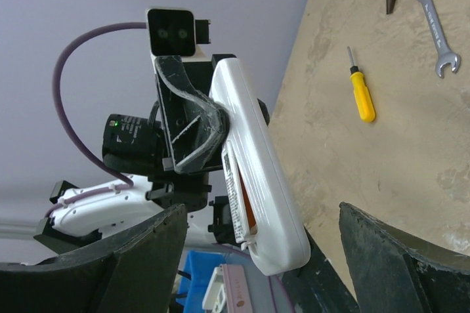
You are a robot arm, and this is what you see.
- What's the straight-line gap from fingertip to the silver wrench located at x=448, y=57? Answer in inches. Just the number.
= 10.7
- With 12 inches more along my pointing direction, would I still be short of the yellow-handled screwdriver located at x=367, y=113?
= no
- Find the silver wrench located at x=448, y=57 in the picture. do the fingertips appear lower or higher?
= lower
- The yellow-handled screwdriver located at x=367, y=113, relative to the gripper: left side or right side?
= right
